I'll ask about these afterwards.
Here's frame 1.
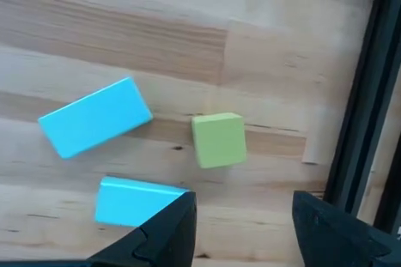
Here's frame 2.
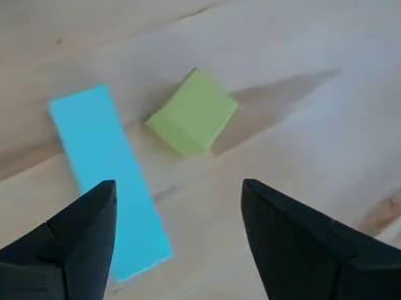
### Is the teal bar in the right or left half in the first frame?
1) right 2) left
2

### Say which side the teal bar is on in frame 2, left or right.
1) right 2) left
2

